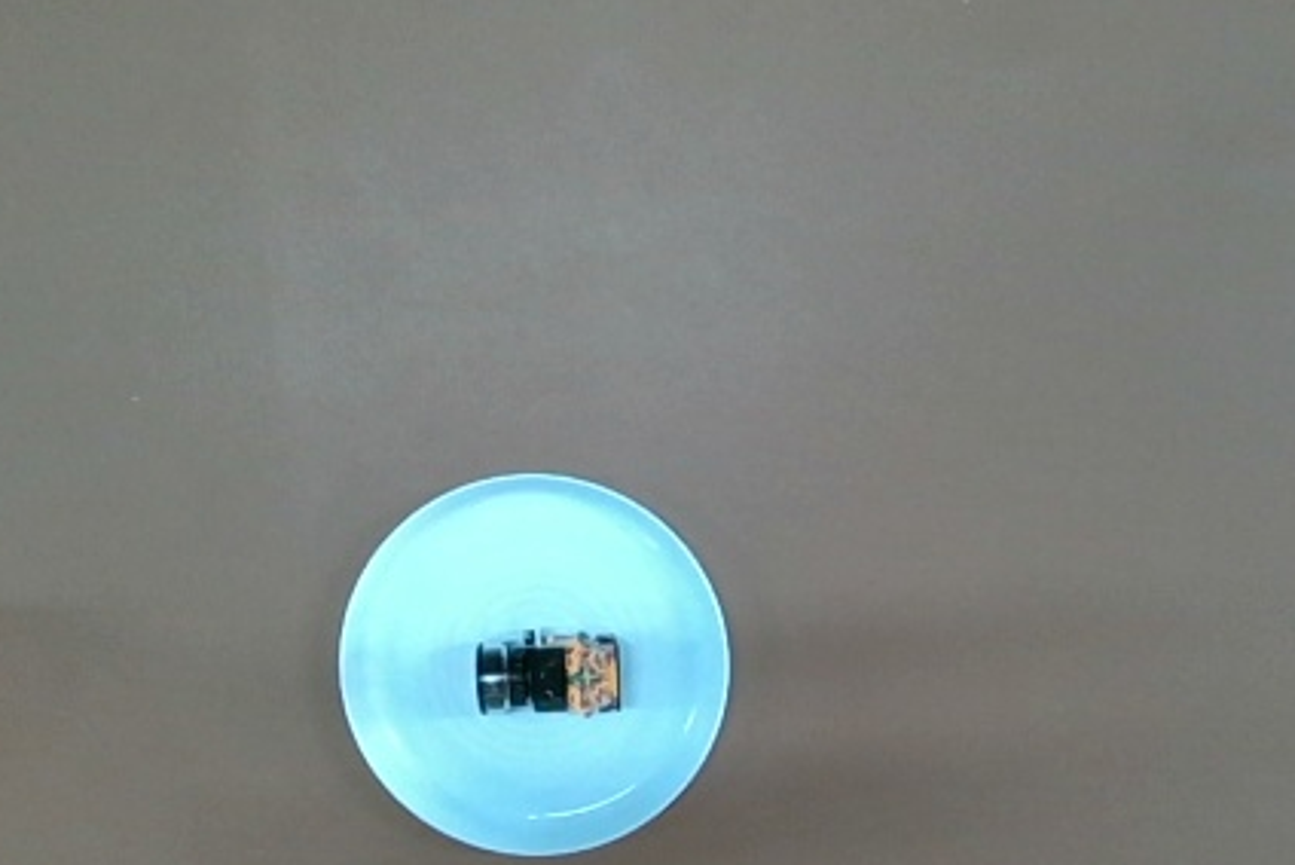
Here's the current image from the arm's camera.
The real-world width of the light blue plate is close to 18.5 centimetres.
